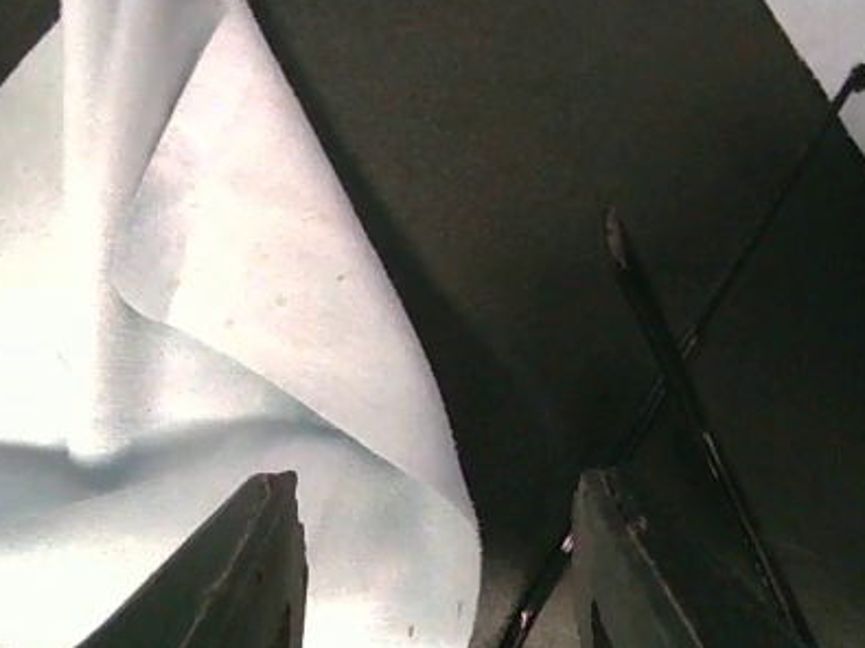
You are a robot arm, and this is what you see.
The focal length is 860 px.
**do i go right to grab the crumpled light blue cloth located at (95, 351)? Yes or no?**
no

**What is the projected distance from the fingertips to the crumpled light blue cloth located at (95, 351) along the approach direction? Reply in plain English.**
48 mm or so.

